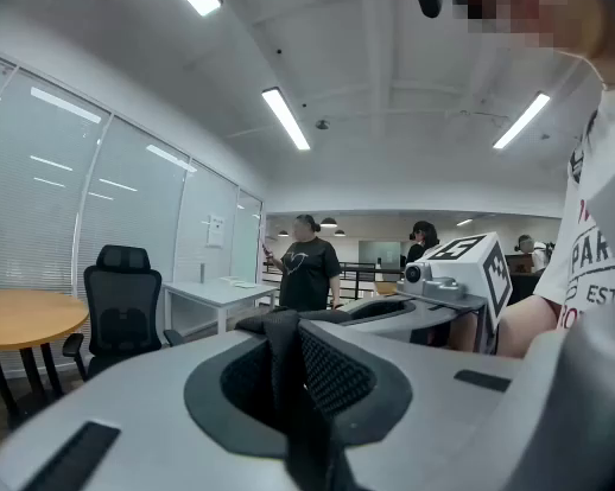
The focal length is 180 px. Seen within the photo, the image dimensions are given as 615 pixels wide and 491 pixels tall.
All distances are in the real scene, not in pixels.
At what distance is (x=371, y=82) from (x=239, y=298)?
10.882 ft

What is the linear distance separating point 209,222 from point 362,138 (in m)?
3.286

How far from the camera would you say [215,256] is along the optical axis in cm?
248.5

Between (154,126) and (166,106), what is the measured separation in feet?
1.142

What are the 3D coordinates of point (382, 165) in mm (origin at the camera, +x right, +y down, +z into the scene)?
(1501, -1555, 3218)

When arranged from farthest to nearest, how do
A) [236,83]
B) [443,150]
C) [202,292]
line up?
[443,150] → [236,83] → [202,292]

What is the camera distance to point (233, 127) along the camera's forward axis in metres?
2.580

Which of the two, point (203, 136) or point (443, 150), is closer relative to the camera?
point (203, 136)

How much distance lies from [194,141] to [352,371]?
9.100 feet

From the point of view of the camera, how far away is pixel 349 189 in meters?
3.393

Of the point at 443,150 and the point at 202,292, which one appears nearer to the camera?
the point at 202,292

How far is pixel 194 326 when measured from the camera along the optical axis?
6.677 ft

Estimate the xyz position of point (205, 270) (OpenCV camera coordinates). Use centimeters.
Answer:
(-142.2, 37.4, 228.6)

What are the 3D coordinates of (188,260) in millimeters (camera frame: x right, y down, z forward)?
(-1502, 203, 1986)

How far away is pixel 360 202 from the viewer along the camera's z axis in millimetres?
3335

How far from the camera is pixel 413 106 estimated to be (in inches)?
91.91

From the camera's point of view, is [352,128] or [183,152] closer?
[183,152]

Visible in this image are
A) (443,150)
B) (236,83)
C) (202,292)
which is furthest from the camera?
(443,150)

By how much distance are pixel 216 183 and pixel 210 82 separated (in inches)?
60.56

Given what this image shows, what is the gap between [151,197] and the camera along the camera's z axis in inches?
57.34

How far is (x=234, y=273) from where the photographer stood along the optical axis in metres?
2.949

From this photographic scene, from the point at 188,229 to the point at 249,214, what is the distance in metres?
1.510

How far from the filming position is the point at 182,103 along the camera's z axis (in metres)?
1.577
